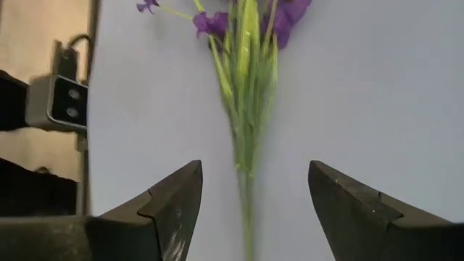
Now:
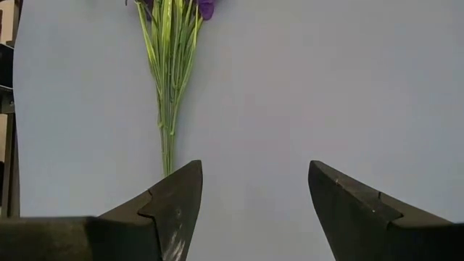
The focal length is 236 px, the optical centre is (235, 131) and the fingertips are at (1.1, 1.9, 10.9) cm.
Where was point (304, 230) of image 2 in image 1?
out of view
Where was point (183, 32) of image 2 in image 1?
[262, 66]
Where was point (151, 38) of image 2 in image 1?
[224, 71]
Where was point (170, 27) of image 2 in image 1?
[249, 59]
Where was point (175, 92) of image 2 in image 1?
[251, 129]
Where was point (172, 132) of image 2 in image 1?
[252, 174]
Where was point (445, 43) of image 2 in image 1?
out of view
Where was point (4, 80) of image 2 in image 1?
[80, 119]
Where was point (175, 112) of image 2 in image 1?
[254, 152]
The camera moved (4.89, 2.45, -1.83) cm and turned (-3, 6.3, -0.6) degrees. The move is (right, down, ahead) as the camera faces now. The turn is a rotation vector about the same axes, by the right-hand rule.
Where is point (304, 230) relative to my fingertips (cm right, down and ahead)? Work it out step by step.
In image 1: out of view, so can't triangulate
Depth ≈ 19.8 cm
Right of the camera = (x − centre x) × depth ÷ focal length = (304 − 235) × 19.8 ÷ 236 = 5.8 cm
Down from the camera = (y − centre y) × depth ÷ focal length = (230 − 131) × 19.8 ÷ 236 = 8.3 cm
Offset = (right, down, depth) − fingertips = (5.8, 8.3, 19.8) − (1.1, 1.9, 10.9) = (4.7, 6.4, 8.9) cm
If I closed now, would that point be between the fingertips? no
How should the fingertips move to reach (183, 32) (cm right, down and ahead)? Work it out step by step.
In image 1: (262, 66)
Lens distortion: small
Corrected for the turn = (262, 66) rotated by (3, -6.3, 0.6) degrees = (237, 53)
Disparity in x = 237 − 183 = 54 px
Pixels from centre = 237 − 235 = 2 px
Depth = (focal length × move right − pixels from centre × move ahead) ÷ disparity = (236 × 4.89 − 2 × (-1.83)) ÷ 54 = (1154.04 − (-3.66)) ÷ 54 = 1157.7 ÷ 54 = 21.4 cm
Right of the camera = (x − centre x) × depth ÷ focal length = (183 − 235) × 21.4 ÷ 236 = -4.7 cm
Down from the camera = (y − centre y) × depth ÷ focal length = (32 − 131) × 21.4 ÷ 236 = -9.0 cm
Offset = (right, down, depth) − fingertips = (-4.7, -9.0, 21.4) − (1.1, 1.9, 10.9) = (-5.8, -10.9, 10.5) cm
If I closed now, would that point be between the fingertips? no
